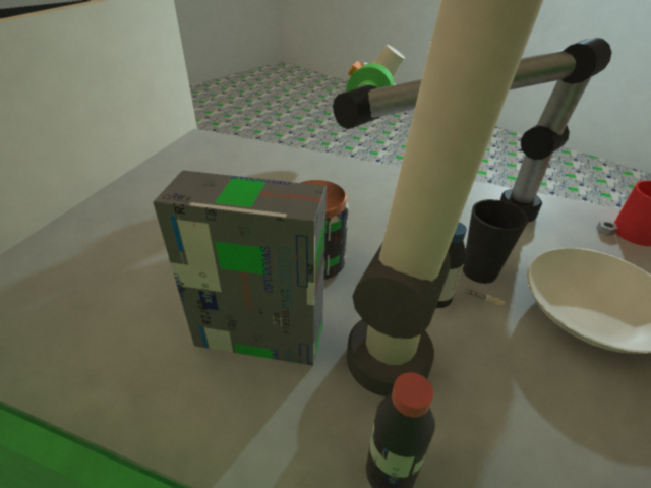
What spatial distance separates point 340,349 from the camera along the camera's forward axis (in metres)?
0.517

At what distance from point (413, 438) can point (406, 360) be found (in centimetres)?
14.3

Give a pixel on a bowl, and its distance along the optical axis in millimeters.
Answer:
(594, 297), 591 millimeters

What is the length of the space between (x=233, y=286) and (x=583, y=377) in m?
0.425

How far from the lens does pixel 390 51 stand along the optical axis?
81.5 cm

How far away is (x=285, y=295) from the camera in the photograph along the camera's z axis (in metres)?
0.427

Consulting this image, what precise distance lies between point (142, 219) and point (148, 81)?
0.316 meters

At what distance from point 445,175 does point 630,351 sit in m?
0.358

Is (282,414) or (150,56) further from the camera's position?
(150,56)

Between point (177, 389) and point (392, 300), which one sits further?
point (177, 389)

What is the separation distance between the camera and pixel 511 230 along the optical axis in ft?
1.766

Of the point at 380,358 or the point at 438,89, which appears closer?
the point at 438,89

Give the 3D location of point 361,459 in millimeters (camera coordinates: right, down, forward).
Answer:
(36, 216, 414)

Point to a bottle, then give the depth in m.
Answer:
[401, 433], 0.320 m

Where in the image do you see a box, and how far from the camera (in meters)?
(247, 261), 0.407 meters

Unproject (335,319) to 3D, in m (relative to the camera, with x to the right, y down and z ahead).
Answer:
(0.013, 0.102, 0.554)

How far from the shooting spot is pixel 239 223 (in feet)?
1.239

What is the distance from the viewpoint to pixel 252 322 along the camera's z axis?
0.465 metres

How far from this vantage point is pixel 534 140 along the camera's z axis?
65.5 cm

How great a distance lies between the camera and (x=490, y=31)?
24.0cm

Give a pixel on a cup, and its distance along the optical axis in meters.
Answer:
(490,239), 0.556 meters
